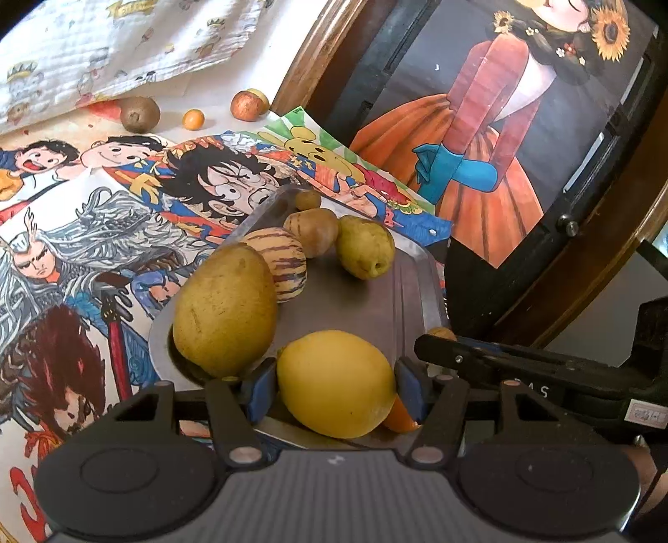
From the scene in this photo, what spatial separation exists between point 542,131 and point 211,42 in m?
0.830

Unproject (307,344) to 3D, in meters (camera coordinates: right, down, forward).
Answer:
(-0.013, 0.025, 0.140)

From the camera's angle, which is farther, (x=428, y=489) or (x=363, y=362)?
(x=363, y=362)

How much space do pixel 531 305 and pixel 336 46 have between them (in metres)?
0.899

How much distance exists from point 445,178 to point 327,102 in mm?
390

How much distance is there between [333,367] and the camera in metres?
0.131

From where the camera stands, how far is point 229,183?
0.306m

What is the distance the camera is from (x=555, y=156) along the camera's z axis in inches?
26.22

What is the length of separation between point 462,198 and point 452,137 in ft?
0.590

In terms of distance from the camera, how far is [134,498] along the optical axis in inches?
1.50

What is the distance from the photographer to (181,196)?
252 millimetres

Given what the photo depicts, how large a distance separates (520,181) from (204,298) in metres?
0.902

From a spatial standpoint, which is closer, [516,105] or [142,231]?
[142,231]

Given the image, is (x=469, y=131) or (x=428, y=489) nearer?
(x=428, y=489)

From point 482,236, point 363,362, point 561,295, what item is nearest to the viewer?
point 363,362

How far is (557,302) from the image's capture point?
723 mm

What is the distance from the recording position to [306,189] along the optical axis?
14.12 inches

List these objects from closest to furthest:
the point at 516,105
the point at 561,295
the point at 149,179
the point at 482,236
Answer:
the point at 149,179, the point at 516,105, the point at 561,295, the point at 482,236

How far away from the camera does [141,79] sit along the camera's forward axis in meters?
0.278

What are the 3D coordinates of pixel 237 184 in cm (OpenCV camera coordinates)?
(-10.7, -11.4, 31.3)

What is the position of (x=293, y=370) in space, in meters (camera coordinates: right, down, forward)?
(-0.019, 0.036, 0.133)

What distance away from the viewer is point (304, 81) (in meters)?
0.549

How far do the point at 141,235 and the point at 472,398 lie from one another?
22.6 cm
